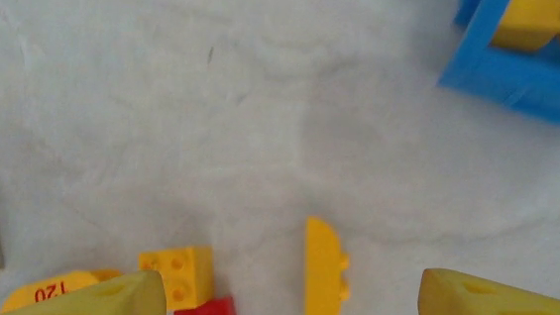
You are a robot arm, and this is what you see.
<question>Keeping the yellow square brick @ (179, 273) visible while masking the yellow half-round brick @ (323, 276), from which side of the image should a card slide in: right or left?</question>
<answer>Right.</answer>
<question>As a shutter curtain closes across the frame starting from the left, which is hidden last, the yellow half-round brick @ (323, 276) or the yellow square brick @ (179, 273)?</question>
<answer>The yellow half-round brick.</answer>
